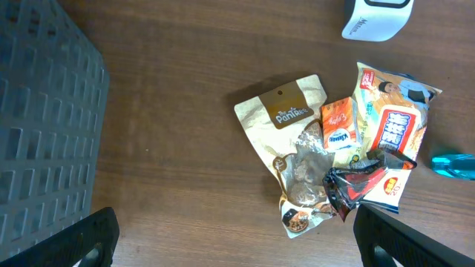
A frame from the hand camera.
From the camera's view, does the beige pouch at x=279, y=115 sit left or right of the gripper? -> right
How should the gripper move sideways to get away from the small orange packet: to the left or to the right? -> left
